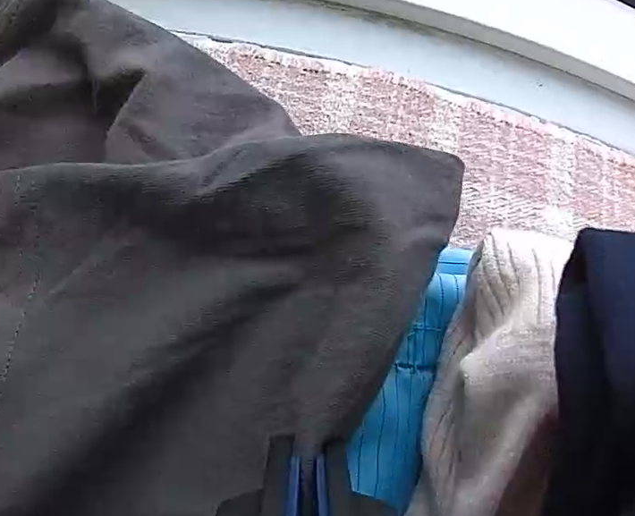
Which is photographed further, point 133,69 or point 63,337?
point 133,69

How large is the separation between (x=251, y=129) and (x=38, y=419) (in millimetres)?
100

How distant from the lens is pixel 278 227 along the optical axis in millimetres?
139

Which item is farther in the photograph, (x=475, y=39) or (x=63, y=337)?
(x=475, y=39)

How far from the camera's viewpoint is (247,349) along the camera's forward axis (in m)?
0.14

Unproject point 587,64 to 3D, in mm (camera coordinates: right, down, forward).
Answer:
(104, -77, 188)

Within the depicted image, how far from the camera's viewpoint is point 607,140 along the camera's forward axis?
19.7cm

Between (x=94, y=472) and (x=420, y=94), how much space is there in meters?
0.16

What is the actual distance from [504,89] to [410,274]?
0.354 ft

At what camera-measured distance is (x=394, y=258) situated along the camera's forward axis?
0.13 metres

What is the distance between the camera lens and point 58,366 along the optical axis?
0.13 metres

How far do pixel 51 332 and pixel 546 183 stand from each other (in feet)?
0.56

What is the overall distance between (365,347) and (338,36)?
0.12m

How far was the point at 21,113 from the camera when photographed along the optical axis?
16.9cm

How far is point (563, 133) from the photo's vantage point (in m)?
0.20

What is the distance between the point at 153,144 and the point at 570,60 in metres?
0.16

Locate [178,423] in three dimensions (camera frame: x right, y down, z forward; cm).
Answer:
(-3.5, 4.1, 13.1)

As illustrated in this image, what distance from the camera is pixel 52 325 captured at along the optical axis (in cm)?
13.4

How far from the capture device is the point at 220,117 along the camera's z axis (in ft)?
0.53

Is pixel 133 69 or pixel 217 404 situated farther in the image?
pixel 133 69

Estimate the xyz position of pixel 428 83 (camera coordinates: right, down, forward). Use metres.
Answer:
(0.041, -0.064, 0.193)
